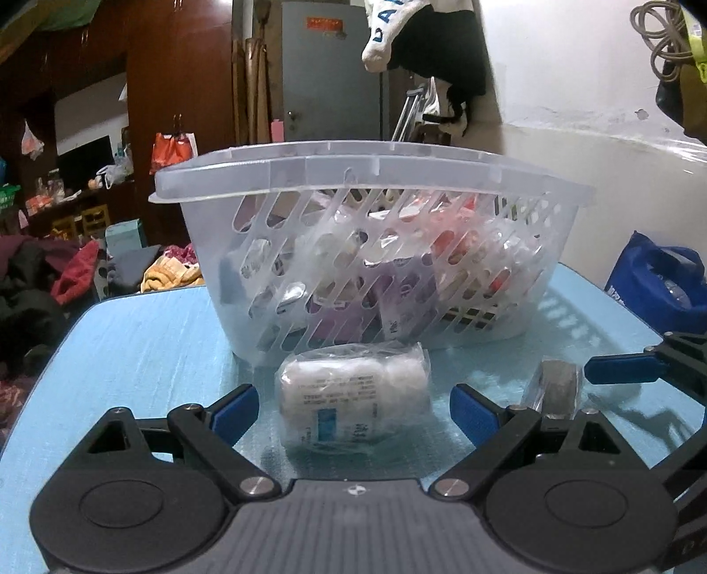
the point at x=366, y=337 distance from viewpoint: 20.9cm
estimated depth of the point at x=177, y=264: 99.9cm
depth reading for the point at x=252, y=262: 16.1cm
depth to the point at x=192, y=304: 28.1cm
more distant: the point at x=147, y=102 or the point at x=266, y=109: The point at x=266, y=109
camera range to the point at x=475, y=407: 11.7cm
